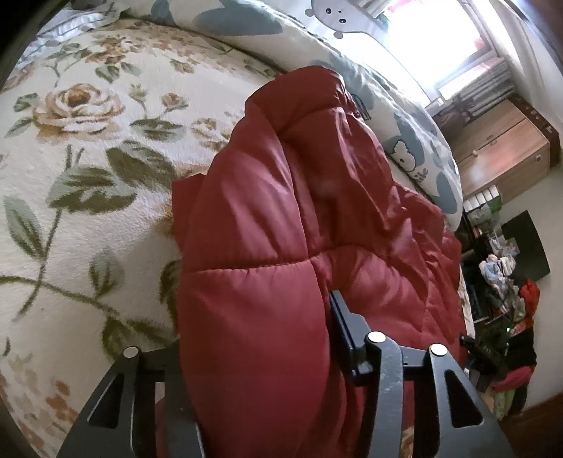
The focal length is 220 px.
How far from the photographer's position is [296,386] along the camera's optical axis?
0.07m

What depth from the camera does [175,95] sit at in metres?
0.21

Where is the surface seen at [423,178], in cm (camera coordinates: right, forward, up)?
(55.7, 74.0, 23.7)

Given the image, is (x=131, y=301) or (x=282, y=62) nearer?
(x=131, y=301)

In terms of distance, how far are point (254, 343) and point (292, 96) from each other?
0.15 metres

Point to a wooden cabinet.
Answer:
(500, 147)

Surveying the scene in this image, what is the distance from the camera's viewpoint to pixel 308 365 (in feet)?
0.23

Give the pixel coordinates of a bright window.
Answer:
(432,45)

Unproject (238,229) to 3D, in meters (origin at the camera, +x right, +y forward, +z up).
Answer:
(-0.017, 0.081, 0.003)

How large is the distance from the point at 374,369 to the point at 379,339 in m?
0.01

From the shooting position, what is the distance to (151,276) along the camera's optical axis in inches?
5.40

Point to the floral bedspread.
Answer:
(87, 168)

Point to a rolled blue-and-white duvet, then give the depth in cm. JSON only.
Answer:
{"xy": [415, 141], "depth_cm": 64.3}

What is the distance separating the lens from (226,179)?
8.9 centimetres

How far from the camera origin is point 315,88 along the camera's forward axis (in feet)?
0.44

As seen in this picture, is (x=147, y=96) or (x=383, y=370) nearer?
(x=383, y=370)

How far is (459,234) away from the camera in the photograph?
172.5cm

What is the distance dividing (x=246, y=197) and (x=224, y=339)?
0.06 m

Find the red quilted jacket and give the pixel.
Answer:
[316, 225]

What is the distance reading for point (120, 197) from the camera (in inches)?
5.55

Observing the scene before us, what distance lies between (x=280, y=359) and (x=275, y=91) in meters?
0.16
